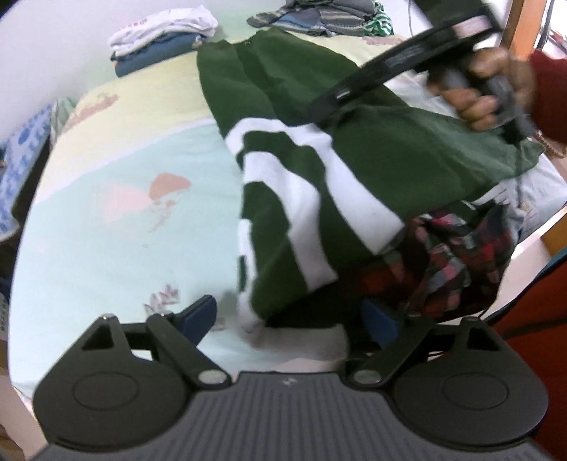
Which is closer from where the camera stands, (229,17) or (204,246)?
(204,246)

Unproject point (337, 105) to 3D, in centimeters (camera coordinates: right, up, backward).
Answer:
(3.7, 10.6, -19.6)

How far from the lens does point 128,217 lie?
21.2 cm

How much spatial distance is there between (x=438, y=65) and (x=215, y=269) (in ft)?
0.798

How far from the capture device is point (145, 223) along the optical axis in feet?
0.683

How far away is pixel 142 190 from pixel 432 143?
0.284m

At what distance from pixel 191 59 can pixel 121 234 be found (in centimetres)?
38.6

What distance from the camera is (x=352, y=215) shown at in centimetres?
17.7

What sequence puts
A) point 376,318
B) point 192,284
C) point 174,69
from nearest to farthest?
point 376,318, point 192,284, point 174,69

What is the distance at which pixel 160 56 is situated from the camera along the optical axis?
1.297 ft

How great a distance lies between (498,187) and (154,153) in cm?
35.0

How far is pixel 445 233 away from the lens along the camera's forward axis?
17.3 centimetres

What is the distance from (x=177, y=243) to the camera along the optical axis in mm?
198

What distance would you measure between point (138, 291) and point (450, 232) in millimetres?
241

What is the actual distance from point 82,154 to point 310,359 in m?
0.379

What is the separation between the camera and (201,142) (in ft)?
0.846

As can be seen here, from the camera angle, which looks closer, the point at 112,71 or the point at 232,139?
the point at 232,139

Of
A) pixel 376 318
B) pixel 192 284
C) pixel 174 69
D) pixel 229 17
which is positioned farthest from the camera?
pixel 229 17

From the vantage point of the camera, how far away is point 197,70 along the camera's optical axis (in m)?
0.360

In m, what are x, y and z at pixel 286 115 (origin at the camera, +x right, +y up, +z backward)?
(-0.006, 0.128, -0.262)

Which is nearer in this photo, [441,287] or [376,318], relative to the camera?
[376,318]

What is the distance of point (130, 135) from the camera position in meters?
0.278

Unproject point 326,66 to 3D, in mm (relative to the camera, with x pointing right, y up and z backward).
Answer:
(46, 226, -300)
